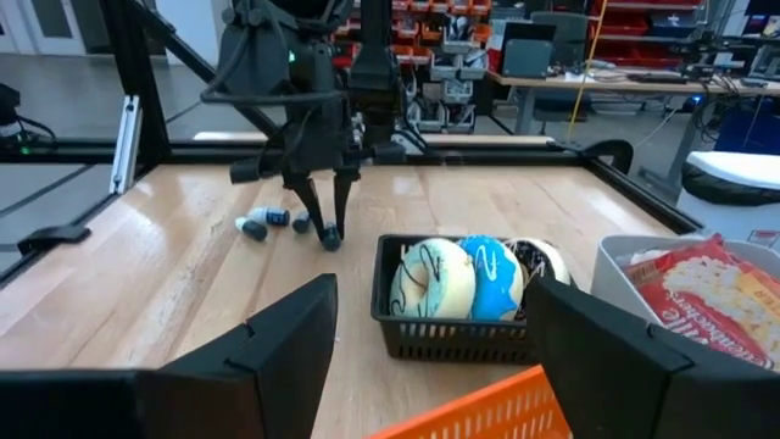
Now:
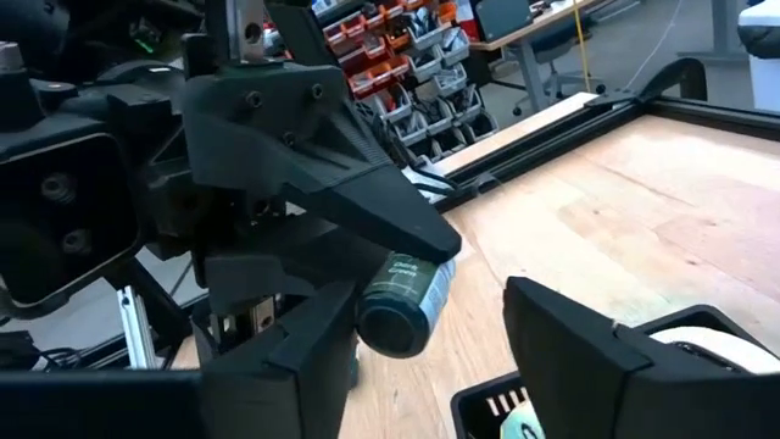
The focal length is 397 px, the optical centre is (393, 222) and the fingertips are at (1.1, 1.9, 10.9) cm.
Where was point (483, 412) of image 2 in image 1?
[397, 251]
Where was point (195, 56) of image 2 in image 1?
out of view
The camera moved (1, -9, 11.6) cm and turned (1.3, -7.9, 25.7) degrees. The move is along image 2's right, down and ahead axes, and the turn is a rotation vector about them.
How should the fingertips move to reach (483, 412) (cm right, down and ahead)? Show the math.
Match in image 1: (397, 251)
Lens distortion: small
Corrected for the turn = (397, 251) rotated by (-1.3, 7.9, -25.7) degrees = (465, 243)
Shift in y = 243 − 412 = -169 px
Pixels from centre = 243 − 222 = 21 px
Depth = (focal length × move down − pixels from centre × move ahead) / shift = (397 × (-9) − 21 × 11.6) / (-169) = (-3573 − 243.6) / (-169) = -3816.6 / (-169) = 22.6 cm
Right of the camera = (x − centre x) × depth / focal length = (483 − 393) × 22.6 / 397 = 5.1 cm
Down from the camera = (y − centre y) × depth / focal length = (412 − 222) × 22.6 / 397 = 10.8 cm
From the fingertips = (right, down, depth) − fingertips = (5.1, 10.8, 22.6) − (1.1, 1.9, 10.9) = (4.0, 8.9, 11.7) cm
Would the fingertips close on that exact spot? no
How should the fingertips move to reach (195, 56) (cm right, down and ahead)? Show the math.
Match in image 1: out of view, so can't triangulate
Depth by eye ≈ 11.0 cm
Right of the camera = (x − centre x) × depth / focal length = (195 − 393) × 11.0 / 397 = -5.5 cm
Down from the camera = (y − centre y) × depth / focal length = (56 − 222) × 11.0 / 397 = -4.6 cm
From the fingertips = (right, down, depth) − fingertips = (-5.5, -4.6, 11.0) − (1.1, 1.9, 10.9) = (-6.6, -6.5, 0.1) cm
Would the fingertips close on that exact spot? no
